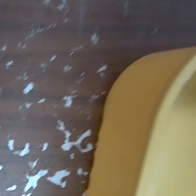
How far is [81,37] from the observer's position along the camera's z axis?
0.587ft

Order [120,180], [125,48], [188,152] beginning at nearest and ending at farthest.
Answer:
[120,180] < [125,48] < [188,152]

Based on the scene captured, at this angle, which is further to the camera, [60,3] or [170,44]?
[170,44]

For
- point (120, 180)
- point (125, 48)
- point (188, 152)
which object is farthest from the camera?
point (188, 152)

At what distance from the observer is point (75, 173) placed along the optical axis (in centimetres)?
19.3

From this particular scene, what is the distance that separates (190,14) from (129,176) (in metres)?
0.133

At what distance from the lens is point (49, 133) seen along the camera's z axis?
0.176 meters

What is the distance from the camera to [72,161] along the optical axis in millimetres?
190

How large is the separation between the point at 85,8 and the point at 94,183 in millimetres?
116

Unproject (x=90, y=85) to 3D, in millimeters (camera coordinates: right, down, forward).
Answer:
(-7, -8, 189)

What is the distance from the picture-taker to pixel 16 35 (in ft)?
0.506

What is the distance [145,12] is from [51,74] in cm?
7.9

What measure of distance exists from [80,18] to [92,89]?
4.6 centimetres

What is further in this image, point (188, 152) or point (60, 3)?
point (188, 152)

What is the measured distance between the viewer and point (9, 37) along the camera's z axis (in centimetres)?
15.2

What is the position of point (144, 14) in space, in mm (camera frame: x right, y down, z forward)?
(28, -54, 203)

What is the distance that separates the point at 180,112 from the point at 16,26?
0.149m

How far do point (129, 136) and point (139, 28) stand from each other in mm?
83

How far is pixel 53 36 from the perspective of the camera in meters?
0.168

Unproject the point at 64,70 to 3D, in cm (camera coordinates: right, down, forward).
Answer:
(-2.4, -1.8, 17.6)

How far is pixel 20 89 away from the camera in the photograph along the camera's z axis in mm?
160

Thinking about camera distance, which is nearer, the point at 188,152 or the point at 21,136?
the point at 21,136

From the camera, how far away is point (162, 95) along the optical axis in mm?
136
